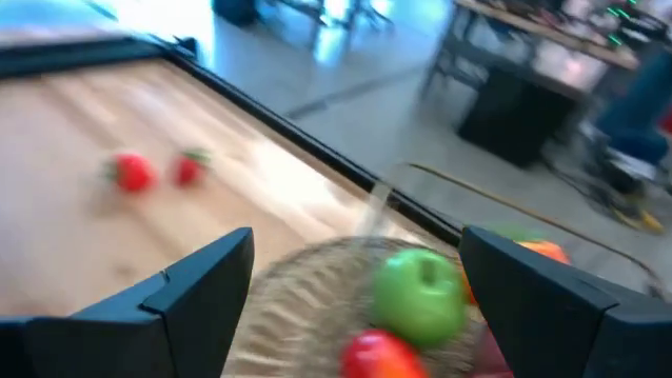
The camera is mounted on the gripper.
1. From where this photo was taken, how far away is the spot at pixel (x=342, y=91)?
8.6 ft
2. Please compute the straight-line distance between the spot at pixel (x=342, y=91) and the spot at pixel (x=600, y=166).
6.4 ft
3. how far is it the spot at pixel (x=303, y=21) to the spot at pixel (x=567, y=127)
8.6 ft
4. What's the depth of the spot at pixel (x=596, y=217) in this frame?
6.9 ft
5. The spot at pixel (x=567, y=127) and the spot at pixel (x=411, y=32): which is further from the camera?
the spot at pixel (x=411, y=32)
